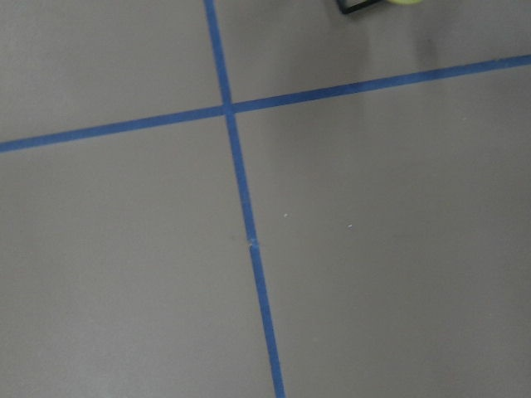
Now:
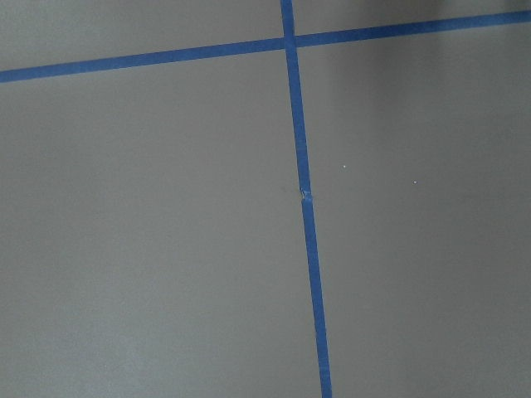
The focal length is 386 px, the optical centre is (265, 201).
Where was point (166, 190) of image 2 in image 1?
[126, 245]
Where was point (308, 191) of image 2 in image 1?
[254, 239]
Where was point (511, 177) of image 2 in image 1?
[435, 216]
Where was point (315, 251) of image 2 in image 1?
[264, 292]
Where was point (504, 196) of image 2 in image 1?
[430, 234]
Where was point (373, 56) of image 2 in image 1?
[304, 117]
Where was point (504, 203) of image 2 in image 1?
[431, 240]
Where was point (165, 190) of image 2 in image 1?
[125, 245]
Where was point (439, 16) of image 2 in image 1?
[360, 78]
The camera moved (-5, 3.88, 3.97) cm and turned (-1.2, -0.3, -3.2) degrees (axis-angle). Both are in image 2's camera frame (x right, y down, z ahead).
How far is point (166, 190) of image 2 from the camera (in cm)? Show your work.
Same point in image 1: (126, 245)
Lens distortion: small
Corrected for the turn = (126, 245) rotated by (1.2, 0.3, 3.2) degrees = (127, 229)
Shift in x = 127 − 166 = -39 px
Pixels from centre = 127 − 265 = -138 px
Depth = (focal length × move right − pixels from centre × move ahead) ÷ shift = (386 × (-5) − (-138) × 3.97) ÷ (-39) = (-1930 − (-547.86)) ÷ (-39) = -1382.14 ÷ (-39) = 35.4 cm
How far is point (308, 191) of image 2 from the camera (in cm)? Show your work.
Same point in image 1: (254, 239)
Lens distortion: small
Corrected for the turn = (254, 239) rotated by (1.2, 0.3, 3.2) degrees = (254, 230)
Shift in x = 254 − 308 = -54 px
Pixels from centre = 254 − 265 = -11 px
Depth = (focal length × move right − pixels from centre × move ahead) ÷ shift = (386 × (-5) − (-11) × 3.97) ÷ (-54) = (-1930 − (-43.67)) ÷ (-54) = -1886.33 ÷ (-54) = 34.9 cm
